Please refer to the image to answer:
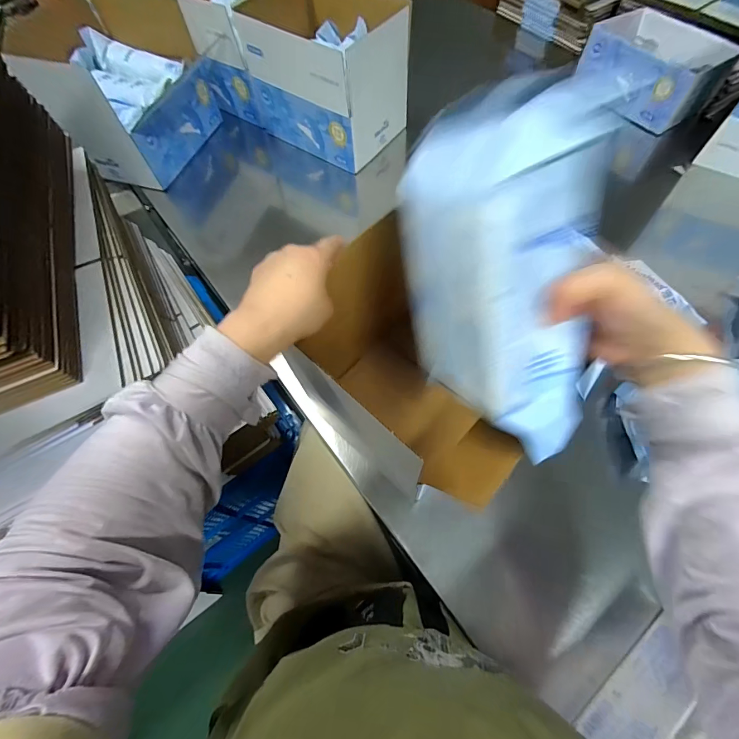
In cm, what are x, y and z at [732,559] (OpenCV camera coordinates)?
(20.6, 10.7, 20.1)

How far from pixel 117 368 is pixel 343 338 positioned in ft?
0.877

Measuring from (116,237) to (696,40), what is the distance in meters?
1.143

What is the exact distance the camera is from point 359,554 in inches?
19.25

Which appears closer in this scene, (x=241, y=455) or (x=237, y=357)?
(x=237, y=357)

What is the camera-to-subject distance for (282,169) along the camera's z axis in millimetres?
894

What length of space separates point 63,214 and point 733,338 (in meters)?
0.958

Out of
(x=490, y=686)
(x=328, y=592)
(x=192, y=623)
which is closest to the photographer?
(x=490, y=686)

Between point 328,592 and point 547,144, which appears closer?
point 547,144

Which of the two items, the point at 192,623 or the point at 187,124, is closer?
the point at 187,124

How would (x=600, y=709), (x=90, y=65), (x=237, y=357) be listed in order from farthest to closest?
1. (x=90, y=65)
2. (x=600, y=709)
3. (x=237, y=357)

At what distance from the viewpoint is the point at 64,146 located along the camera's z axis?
1.785 feet

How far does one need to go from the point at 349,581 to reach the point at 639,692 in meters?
0.310

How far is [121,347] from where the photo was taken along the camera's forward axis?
39.2 centimetres

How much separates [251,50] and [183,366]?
68.4 centimetres

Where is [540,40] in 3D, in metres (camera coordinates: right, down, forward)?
(0.467, -0.892, 0.988)

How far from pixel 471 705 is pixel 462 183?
0.285 metres

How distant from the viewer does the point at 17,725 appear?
0.541 feet

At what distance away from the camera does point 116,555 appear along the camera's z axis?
24.2 centimetres

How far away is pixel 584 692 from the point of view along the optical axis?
37.9cm

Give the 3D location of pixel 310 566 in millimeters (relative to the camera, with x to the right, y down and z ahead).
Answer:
(-72, 249, 482)

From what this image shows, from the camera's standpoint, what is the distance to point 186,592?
0.262 meters

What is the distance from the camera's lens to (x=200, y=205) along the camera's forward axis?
33.55 inches
